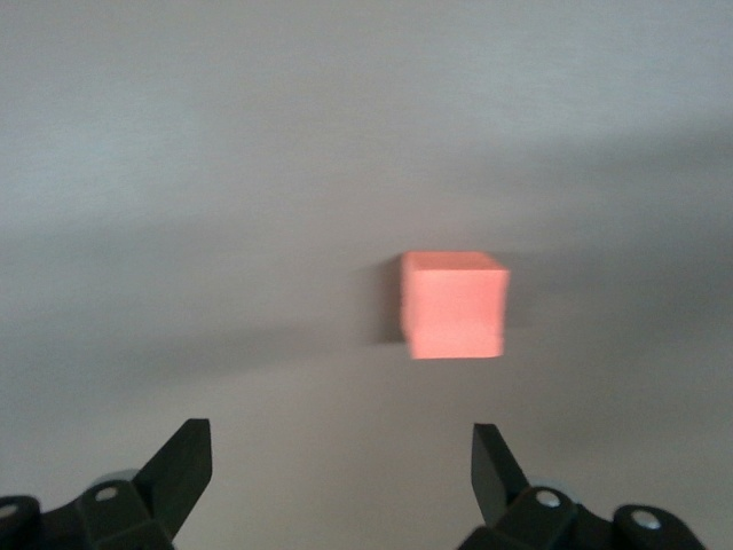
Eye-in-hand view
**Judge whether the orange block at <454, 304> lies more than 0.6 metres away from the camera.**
nope

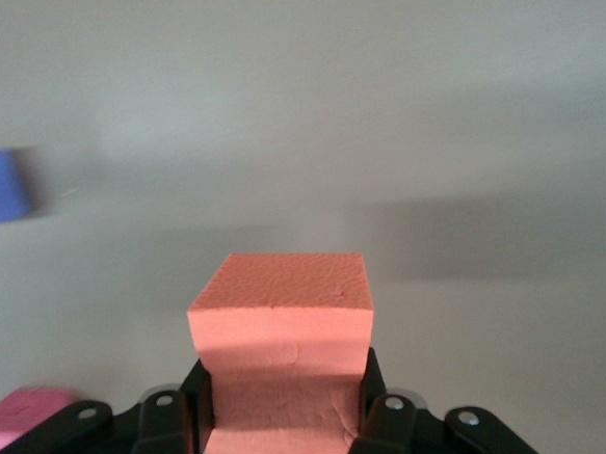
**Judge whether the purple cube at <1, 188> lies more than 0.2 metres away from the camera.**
yep

